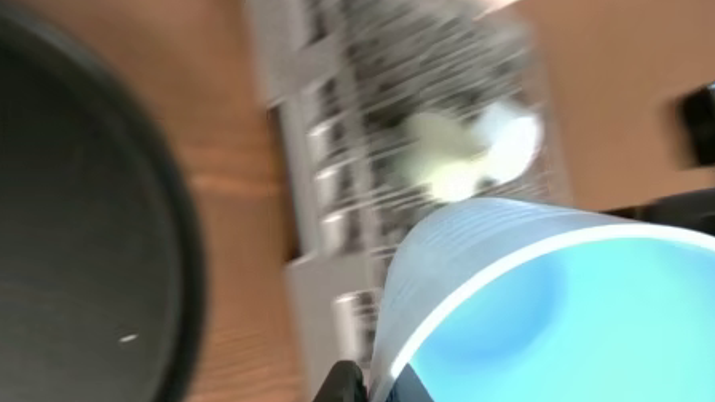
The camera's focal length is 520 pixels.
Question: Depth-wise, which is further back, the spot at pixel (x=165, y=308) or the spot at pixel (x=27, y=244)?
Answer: The spot at pixel (x=165, y=308).

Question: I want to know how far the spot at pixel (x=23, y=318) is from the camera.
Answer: ~31.7 cm.

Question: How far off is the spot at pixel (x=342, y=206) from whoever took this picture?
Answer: ~45.6 cm.

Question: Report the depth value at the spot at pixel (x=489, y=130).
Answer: ~67.4 cm.

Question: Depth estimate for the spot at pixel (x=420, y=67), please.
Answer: ~66.8 cm.

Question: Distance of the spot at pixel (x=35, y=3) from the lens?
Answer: ~36.4 cm.

